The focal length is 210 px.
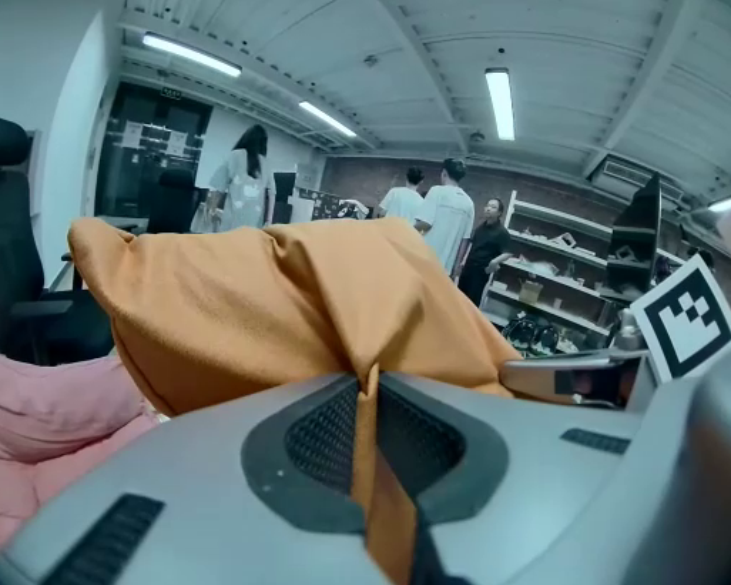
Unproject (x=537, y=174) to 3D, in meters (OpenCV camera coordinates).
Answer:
(2.795, -1.804, 2.613)

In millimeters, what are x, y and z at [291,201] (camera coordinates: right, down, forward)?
(-589, -711, 1555)

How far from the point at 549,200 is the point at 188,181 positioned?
4.646 metres

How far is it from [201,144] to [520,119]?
199.95 inches

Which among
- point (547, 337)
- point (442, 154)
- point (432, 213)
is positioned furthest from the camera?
point (442, 154)

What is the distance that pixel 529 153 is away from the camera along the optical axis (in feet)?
8.408

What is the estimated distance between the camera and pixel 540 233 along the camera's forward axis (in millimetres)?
2613

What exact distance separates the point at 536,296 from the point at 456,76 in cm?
278.4

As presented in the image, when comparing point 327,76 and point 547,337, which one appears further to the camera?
point 547,337

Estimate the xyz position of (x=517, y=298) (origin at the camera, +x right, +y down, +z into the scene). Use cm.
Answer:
(204.0, 12.7, 257.3)

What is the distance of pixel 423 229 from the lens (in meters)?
1.539

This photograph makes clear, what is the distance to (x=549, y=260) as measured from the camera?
8.255 feet

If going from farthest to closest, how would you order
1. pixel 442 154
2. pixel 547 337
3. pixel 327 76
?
pixel 442 154, pixel 547 337, pixel 327 76

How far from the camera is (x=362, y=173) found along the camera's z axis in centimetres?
434.4

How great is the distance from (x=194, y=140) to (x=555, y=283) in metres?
6.237

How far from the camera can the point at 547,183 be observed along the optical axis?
8.494 ft

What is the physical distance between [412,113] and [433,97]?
1.956ft

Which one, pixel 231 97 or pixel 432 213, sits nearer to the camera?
pixel 432 213

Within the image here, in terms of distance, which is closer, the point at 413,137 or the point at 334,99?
the point at 334,99

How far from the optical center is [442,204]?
1454mm

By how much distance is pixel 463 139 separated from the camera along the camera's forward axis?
9.105 feet

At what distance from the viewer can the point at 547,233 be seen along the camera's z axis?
8.387 ft

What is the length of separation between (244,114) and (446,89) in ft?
12.046
